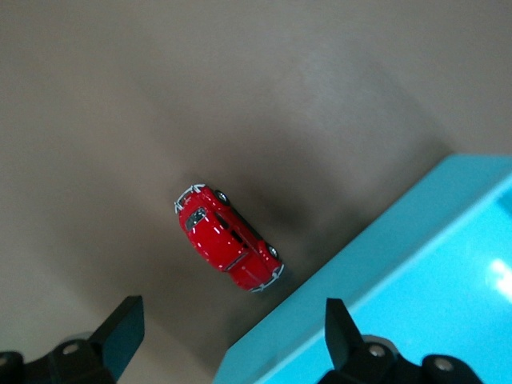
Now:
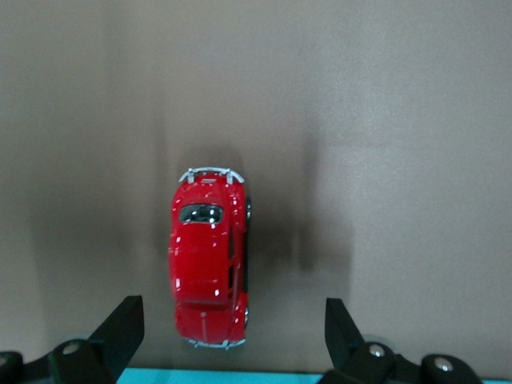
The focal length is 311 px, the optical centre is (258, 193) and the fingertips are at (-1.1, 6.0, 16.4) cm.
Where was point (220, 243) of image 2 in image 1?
[215, 223]
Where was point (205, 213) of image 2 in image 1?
[197, 216]
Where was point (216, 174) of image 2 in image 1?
[189, 193]
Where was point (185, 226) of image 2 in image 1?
[193, 230]
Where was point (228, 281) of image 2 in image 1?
[237, 238]
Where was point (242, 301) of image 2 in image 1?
[262, 245]
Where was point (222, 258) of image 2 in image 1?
[222, 230]
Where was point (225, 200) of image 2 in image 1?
[202, 203]
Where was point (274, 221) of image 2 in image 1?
[242, 189]
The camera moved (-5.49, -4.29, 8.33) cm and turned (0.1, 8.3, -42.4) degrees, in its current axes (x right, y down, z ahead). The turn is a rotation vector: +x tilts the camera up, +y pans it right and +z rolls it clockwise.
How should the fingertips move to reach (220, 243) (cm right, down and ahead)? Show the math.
In image 1: (215, 223)
Lens distortion: small
Without the rotation = (215, 223) rotated by (-0.1, -8.3, 42.4) degrees = (162, 170)
Parallax in y = 170 − 243 = -73 px
Pixels from centre = 170 − 193 = -23 px
Depth = (focal length × move down − pixels from centre × move ahead) / parallax = (311 × (-4.29) − (-23) × 8.33) / (-73) = (-1334.19 − (-191.59)) / (-73) = -1142.6 / (-73) = 15.7 cm
Right of the camera = (x − centre x) × depth / focal length = (220 − 258) × 15.7 / 311 = -1.9 cm
Down from the camera = (y − centre y) × depth / focal length = (243 − 193) × 15.7 / 311 = 2.5 cm
From the fingertips = (right, down, depth) − fingertips = (-1.9, 2.5, 15.7) − (-1.1, 6.0, 16.4) = (-0.8, -3.5, -0.7) cm
Between the fingers? no
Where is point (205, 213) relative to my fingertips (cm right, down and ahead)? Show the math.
In image 1: (197, 216)
Lens distortion: small
Without the rotation = (197, 216) rotated by (-0.1, -8.3, 42.4) degrees = (153, 152)
Parallax in y = 152 − 213 = -61 px
Pixels from centre = 152 − 193 = -41 px
Depth = (focal length × move down − pixels from centre × move ahead) / parallax = (311 × (-4.29) − (-41) × 8.33) / (-61) = (-1334.19 − (-341.53)) / (-61) = -992.66 / (-61) = 16.3 cm
Right of the camera = (x − centre x) × depth / focal length = (205 − 258) × 16.3 / 311 = -2.8 cm
Down from the camera = (y − centre y) × depth / focal length = (213 − 193) × 16.3 / 311 = 1.0 cm
From the fingertips = (right, down, depth) − fingertips = (-2.8, 1.0, 16.3) − (-1.1, 6.0, 16.4) = (-1.7, -5.0, -0.1) cm
Between the fingers? no
